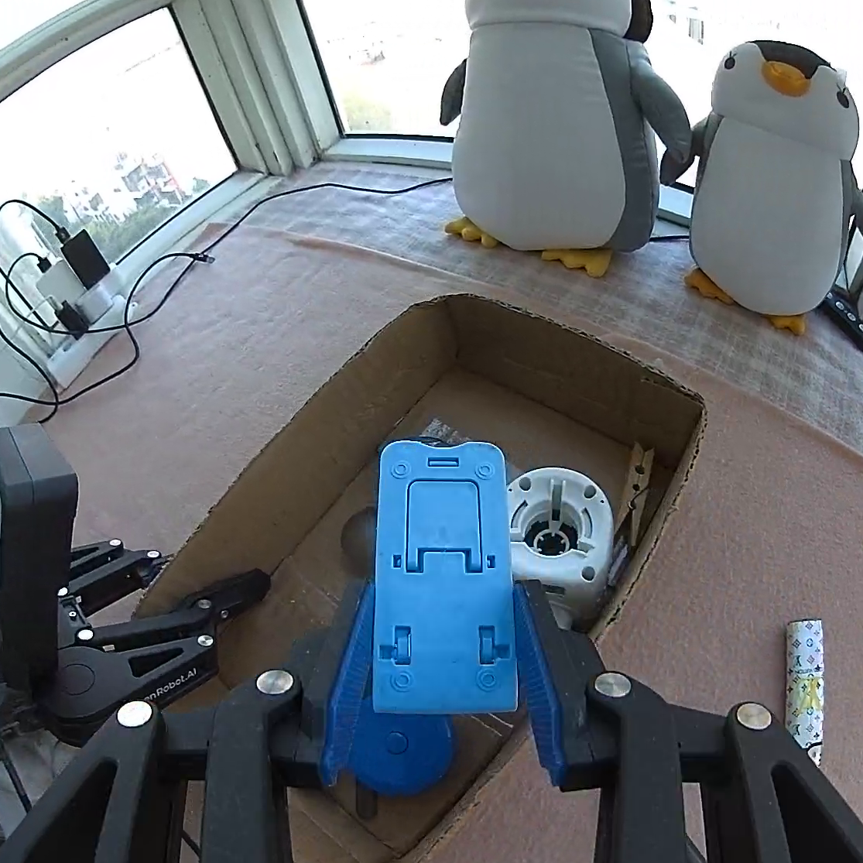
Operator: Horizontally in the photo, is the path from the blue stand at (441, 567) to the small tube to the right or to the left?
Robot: Right
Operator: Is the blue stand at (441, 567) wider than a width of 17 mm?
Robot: Yes
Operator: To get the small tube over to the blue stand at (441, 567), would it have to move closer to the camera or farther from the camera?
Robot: Closer
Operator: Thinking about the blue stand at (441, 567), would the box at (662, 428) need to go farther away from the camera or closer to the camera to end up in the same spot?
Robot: Closer
